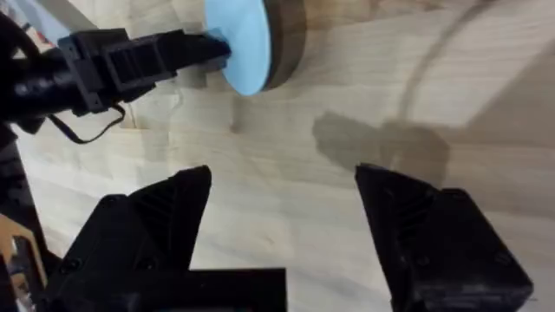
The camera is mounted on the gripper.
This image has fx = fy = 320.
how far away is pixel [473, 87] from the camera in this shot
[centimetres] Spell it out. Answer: Twenty-one centimetres
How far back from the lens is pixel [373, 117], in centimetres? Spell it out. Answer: Twenty-five centimetres
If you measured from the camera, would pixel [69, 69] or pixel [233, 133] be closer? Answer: Pixel [69, 69]
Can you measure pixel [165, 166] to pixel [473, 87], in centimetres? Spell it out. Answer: Thirty-eight centimetres
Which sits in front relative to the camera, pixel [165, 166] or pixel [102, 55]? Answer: Pixel [102, 55]
